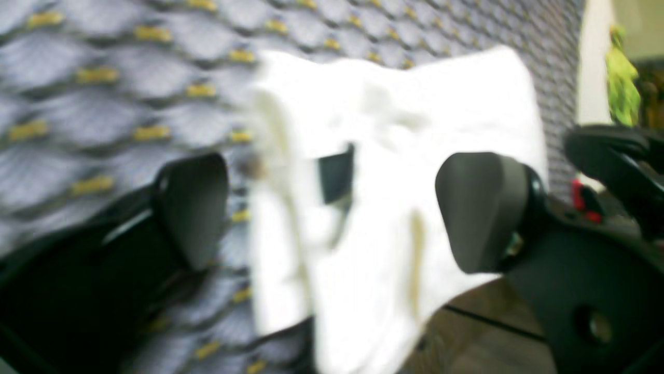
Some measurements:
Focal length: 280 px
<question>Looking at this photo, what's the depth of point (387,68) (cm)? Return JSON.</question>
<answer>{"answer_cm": 21.2}</answer>
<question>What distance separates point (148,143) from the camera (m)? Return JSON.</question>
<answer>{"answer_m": 0.117}</answer>
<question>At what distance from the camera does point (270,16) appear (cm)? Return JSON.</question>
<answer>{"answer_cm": 15.2}</answer>
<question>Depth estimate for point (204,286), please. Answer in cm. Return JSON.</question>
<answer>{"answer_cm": 13.0}</answer>
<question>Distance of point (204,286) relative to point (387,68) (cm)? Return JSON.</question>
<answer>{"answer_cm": 18.8}</answer>
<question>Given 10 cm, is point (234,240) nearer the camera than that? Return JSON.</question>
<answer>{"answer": false}</answer>
